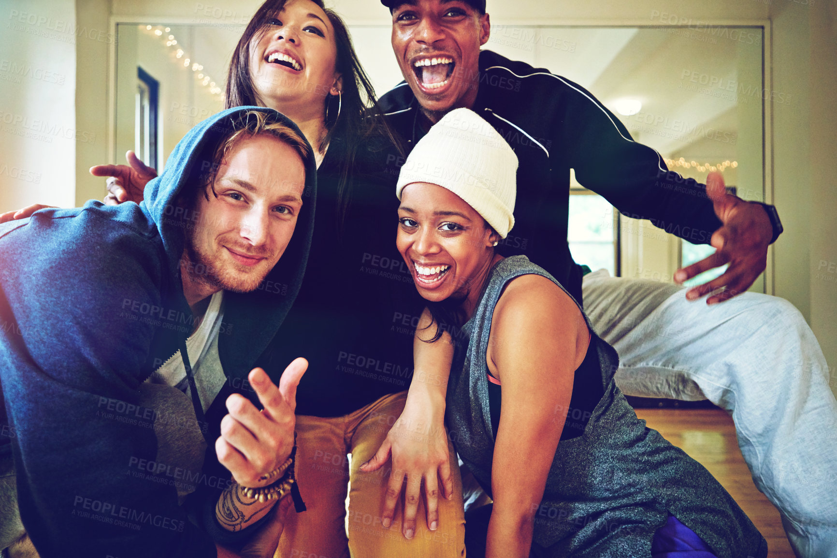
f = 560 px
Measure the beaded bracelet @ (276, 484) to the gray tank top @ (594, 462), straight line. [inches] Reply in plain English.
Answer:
Roughly 15.5 inches in a straight line.
